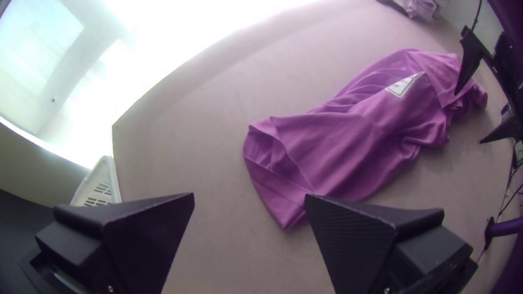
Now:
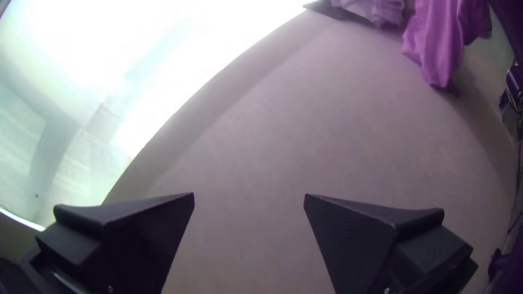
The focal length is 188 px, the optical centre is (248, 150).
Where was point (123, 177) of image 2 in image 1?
[164, 81]
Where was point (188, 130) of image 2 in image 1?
[246, 45]
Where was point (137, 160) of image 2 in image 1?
[183, 66]
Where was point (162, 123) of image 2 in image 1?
[216, 39]
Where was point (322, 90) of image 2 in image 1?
[365, 41]
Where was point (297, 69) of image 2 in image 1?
[346, 24]
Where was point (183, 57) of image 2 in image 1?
out of view
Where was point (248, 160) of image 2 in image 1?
[305, 70]
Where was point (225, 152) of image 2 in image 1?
[285, 62]
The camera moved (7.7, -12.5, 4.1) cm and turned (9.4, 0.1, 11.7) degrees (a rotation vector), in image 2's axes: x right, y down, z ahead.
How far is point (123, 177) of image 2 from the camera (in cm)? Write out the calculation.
Same point in image 1: (164, 81)
Lens distortion: too large to triangulate
Depth ≈ 39.1 cm
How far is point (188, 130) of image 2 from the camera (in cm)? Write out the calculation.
Same point in image 1: (246, 45)
Lens distortion: too large to triangulate
Depth ≈ 36.7 cm
